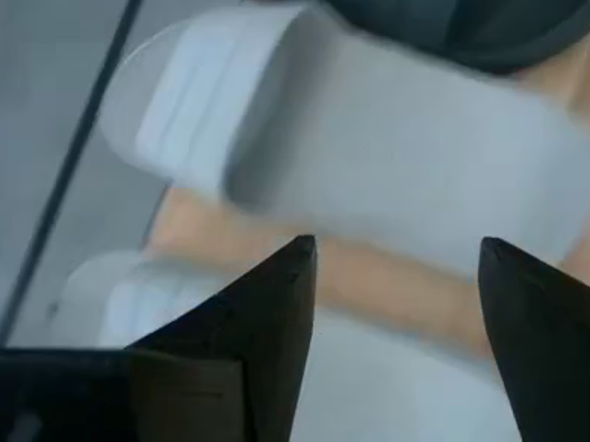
What depth would a depth sensor at the camera report for the grey slide at (362, 156)? (in centimeters) No need to be exact. Spell it out.
Twenty-two centimetres.
